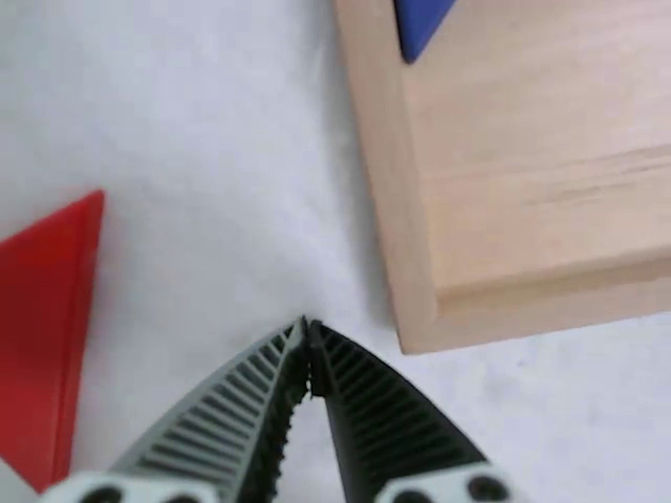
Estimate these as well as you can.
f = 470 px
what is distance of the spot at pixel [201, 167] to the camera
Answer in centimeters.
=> It's roughly 10.6 centimeters from the lens.
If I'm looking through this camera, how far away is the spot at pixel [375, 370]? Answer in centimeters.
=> Approximately 10.3 centimeters.
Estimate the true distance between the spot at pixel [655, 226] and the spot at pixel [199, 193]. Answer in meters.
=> ~0.103 meters
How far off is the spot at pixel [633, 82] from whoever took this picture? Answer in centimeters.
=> That's 9.5 centimeters.
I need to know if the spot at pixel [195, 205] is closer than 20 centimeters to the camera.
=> yes
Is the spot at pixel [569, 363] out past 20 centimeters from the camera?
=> no
